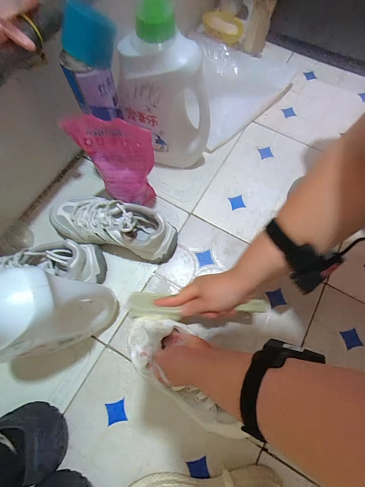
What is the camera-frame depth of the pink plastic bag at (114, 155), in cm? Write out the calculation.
Edges: (87, 114), (152, 206)
True size across the view ≈ 20.2 cm
Size in the image = √((152 - 87)² + (206 - 114)²) = 113 px
Focal length ≈ 240 px
Depth = focal length × true size / size in the image = 240 × 20.2 / 113 = 42.9 cm
